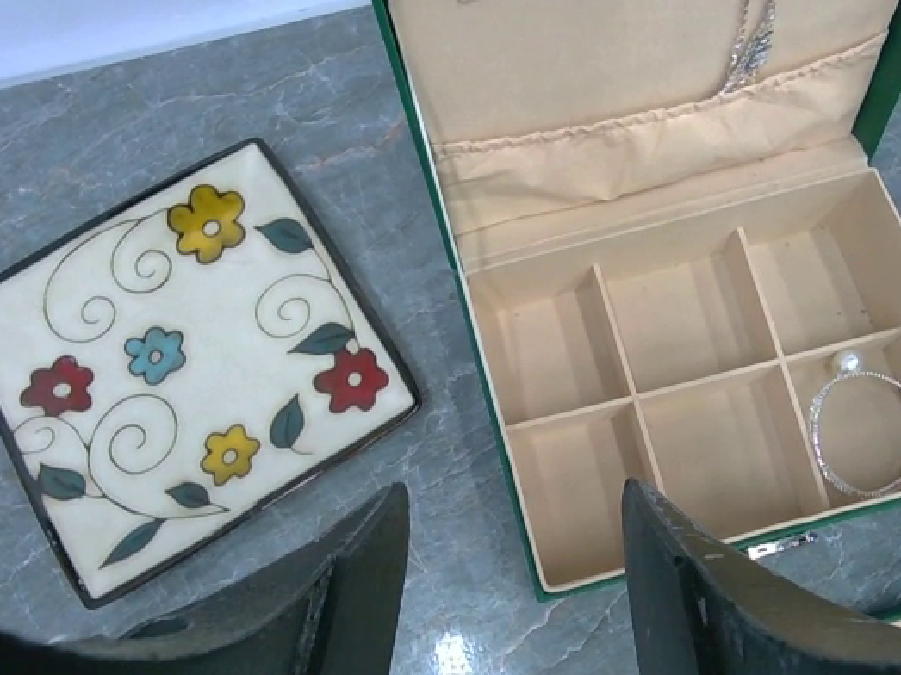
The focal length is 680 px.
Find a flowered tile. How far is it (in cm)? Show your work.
Location: (180, 360)
Endpoints: (15, 461), (343, 267)
Size in the image = sqrt((343 - 15)^2 + (461 - 267)^2) = 381 px
Real size ≈ 21.3 cm
Distance from the camera = focal length * real size / size in the image = 680 * 21.3 / 381 = 38.0 cm
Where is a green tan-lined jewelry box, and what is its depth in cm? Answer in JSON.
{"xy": [671, 248], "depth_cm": 37.7}
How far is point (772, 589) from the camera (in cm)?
8.9
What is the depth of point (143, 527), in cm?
36.7
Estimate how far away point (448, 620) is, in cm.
36.2
